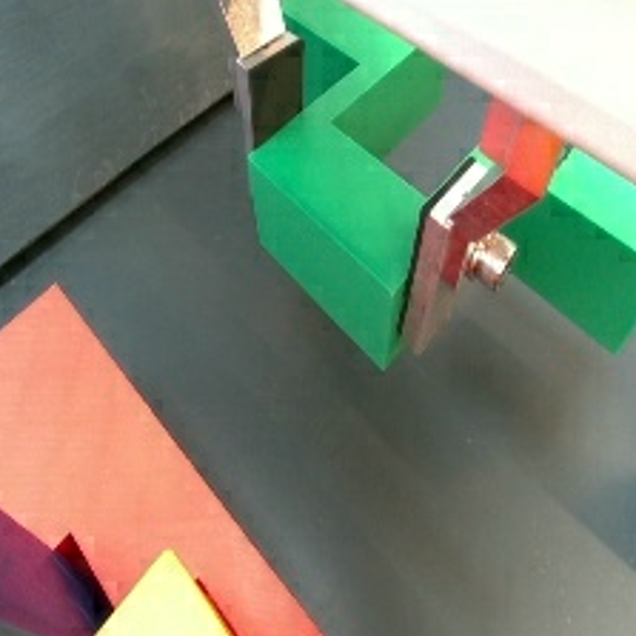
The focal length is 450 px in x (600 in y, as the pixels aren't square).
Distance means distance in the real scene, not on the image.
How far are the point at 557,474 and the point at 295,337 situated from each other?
11.5 cm

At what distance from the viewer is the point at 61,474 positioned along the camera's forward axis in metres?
0.119

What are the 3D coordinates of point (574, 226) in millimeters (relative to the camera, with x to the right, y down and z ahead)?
(85, -23, 149)

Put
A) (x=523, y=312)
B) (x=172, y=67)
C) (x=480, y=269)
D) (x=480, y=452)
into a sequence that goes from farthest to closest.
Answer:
(x=172, y=67)
(x=523, y=312)
(x=480, y=452)
(x=480, y=269)

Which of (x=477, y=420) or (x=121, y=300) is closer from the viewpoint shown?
(x=477, y=420)

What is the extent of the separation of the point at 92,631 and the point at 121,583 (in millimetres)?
13

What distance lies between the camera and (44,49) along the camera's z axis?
0.769 feet

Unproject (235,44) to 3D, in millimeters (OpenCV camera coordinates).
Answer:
(-27, -68, 148)

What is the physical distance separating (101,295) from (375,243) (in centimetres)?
15.1

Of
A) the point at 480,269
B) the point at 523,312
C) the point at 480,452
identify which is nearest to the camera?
the point at 480,269

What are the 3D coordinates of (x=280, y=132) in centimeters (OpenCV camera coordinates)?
(-1.3, -4.9, 15.9)

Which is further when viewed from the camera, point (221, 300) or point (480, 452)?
point (221, 300)

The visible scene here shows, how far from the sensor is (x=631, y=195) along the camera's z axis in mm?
151

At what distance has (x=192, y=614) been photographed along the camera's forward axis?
0.077 meters

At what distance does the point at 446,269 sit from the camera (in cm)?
12.1

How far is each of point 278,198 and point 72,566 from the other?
4.04 inches

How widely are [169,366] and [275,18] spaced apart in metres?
0.116

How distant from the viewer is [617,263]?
0.143m

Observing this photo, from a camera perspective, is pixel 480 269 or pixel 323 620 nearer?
pixel 480 269

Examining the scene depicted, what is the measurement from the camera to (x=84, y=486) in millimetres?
118

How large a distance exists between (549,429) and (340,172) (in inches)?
4.50

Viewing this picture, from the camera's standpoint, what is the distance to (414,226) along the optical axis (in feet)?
0.472

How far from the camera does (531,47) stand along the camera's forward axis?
6.2 centimetres
